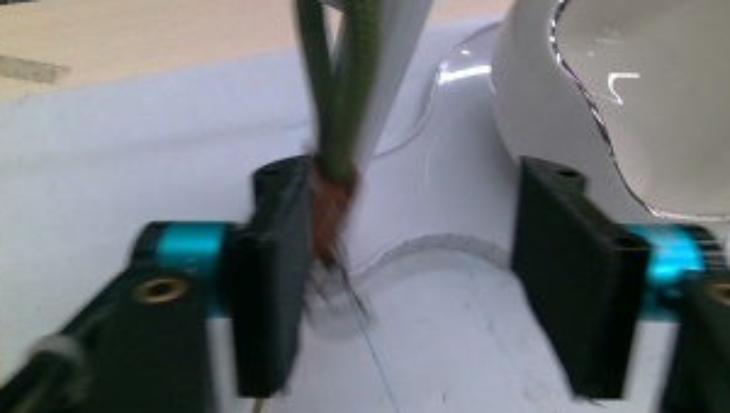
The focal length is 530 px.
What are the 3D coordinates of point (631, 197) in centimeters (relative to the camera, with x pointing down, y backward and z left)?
(-0.3, -18.6, -9.4)

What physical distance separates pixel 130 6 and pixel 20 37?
59 millimetres

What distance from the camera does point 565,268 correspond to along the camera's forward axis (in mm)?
89

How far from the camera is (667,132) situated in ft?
0.831

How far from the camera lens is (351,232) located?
22.5cm

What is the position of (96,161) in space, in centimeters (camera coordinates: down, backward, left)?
(-2.0, -23.2, 11.9)

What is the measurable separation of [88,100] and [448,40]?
0.187 metres

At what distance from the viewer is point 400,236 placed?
0.228 meters

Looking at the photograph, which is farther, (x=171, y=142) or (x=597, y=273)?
(x=171, y=142)

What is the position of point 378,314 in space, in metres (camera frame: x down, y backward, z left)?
(0.045, -0.226, -0.006)

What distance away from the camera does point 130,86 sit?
0.251 metres

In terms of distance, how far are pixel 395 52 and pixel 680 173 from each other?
19.4 cm

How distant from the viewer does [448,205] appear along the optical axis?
0.239 meters

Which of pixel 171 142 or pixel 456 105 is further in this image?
pixel 456 105

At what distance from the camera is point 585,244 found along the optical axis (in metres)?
0.082

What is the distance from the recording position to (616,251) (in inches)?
2.94

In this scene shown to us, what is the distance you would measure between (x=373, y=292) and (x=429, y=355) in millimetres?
35

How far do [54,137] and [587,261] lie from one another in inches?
9.18

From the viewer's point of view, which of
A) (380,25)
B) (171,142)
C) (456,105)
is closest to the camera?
(380,25)

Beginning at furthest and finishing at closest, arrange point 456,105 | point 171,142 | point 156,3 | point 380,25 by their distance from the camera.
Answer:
point 156,3 → point 456,105 → point 171,142 → point 380,25

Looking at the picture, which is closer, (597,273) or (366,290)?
(597,273)

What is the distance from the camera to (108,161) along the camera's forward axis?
0.233 meters
